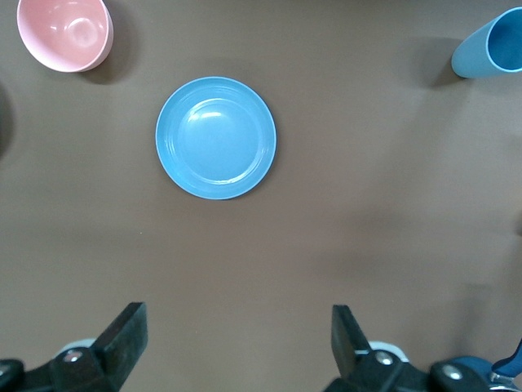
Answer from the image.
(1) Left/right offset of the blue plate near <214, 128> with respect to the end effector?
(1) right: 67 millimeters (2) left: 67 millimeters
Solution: (2) left: 67 millimeters
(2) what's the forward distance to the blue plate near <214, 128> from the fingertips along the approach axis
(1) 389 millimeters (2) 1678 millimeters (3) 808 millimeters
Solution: (1) 389 millimeters
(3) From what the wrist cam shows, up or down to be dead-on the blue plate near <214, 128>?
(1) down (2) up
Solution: (2) up
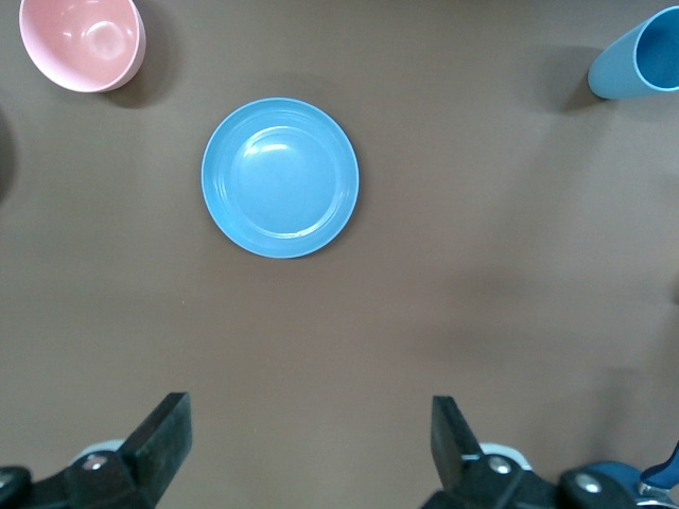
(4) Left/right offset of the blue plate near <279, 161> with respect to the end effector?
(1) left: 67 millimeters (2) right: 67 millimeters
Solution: (1) left: 67 millimeters
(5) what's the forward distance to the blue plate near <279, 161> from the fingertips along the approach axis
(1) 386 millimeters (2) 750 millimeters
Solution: (1) 386 millimeters
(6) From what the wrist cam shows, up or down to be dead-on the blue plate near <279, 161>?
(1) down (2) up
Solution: (2) up
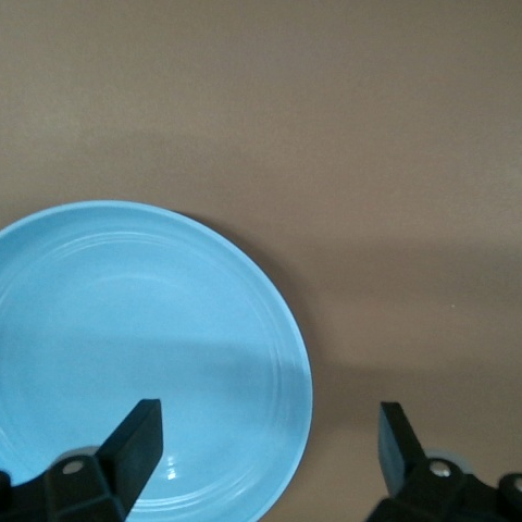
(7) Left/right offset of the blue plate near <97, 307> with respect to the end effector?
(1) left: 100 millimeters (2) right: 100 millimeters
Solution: (1) left: 100 millimeters
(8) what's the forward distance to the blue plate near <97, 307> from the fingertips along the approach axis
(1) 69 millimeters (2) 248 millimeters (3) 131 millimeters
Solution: (1) 69 millimeters
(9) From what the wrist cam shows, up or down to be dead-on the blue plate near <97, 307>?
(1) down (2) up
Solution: (2) up
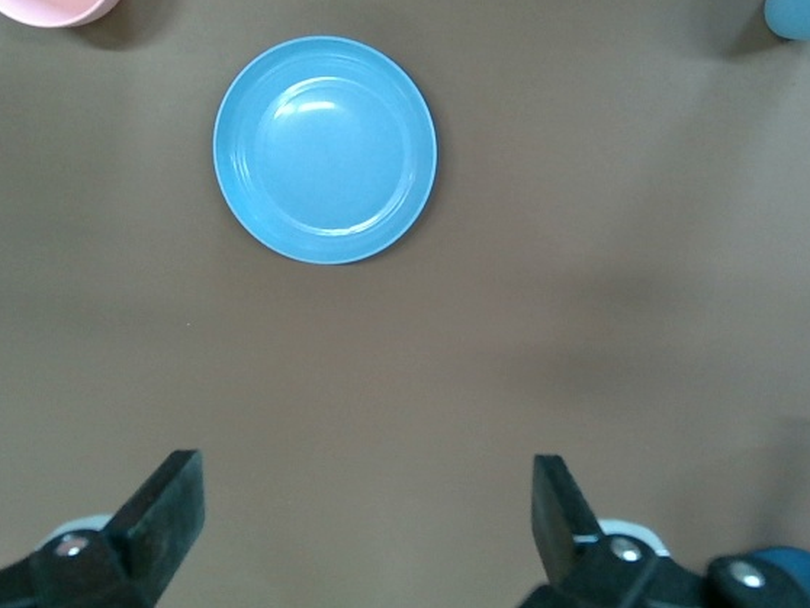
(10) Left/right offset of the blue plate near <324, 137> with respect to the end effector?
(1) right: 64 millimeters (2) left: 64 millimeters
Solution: (2) left: 64 millimeters
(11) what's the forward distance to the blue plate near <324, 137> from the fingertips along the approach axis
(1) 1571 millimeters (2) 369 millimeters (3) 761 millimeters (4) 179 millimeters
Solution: (2) 369 millimeters
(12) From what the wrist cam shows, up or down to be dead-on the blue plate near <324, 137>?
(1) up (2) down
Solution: (1) up
